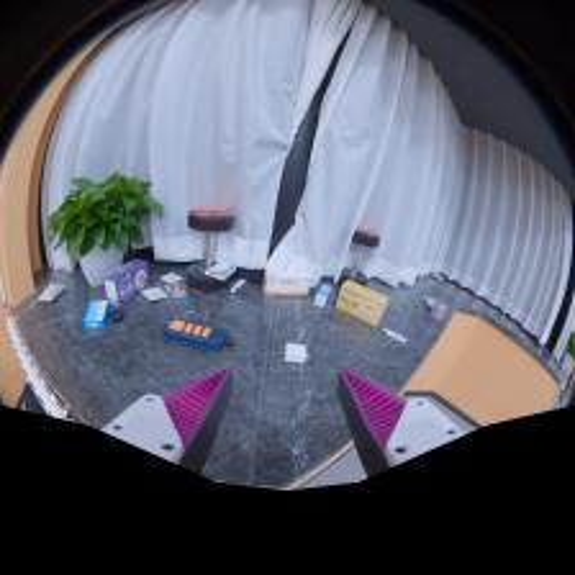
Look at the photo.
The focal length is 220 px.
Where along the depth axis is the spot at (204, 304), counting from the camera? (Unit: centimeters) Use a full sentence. The estimated depth of the spot at (204, 304) from the camera is 68.8 cm.
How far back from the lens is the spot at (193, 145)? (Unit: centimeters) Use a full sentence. Looking through the camera, the spot at (193, 145) is about 58.3 cm away.
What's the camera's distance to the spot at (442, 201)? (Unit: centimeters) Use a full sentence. The spot at (442, 201) is at a depth of 125.0 cm.
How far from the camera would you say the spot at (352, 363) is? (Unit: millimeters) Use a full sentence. The camera sees the spot at (352, 363) at a depth of 570 mm.
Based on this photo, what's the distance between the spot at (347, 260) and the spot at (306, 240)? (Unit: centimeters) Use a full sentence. Taking depth into account, the spot at (347, 260) and the spot at (306, 240) are 31.7 cm apart.
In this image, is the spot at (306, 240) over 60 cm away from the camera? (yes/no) Yes.
